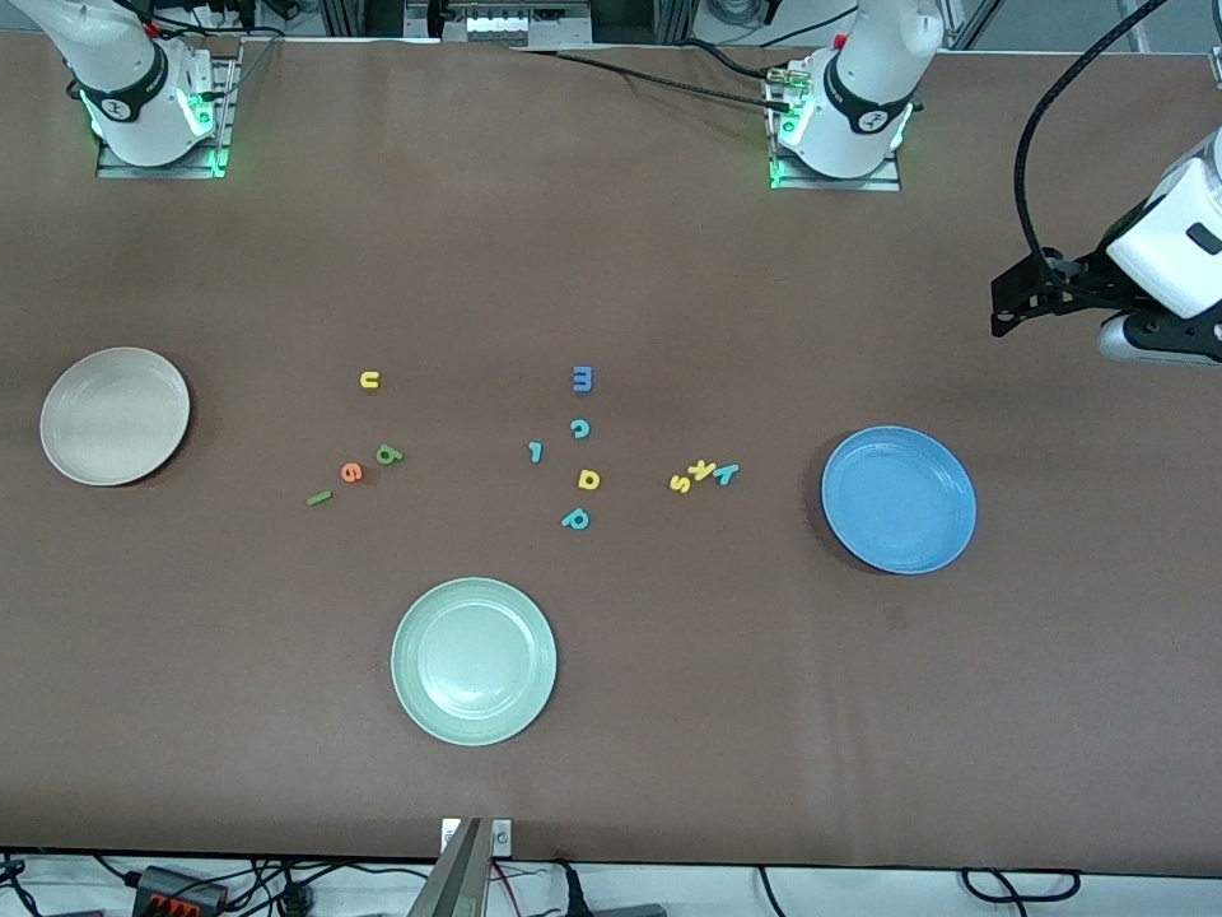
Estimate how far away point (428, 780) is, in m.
0.98
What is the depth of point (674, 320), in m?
1.19
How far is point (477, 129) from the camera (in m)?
1.28
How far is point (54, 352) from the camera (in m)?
1.17
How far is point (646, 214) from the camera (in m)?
1.24
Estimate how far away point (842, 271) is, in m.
1.20
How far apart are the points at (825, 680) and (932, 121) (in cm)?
88.7
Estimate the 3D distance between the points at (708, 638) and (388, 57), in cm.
100.7
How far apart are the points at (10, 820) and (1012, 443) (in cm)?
135.0
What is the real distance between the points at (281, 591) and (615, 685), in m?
0.44
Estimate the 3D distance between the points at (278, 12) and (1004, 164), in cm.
184.8
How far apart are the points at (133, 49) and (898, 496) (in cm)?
117.6
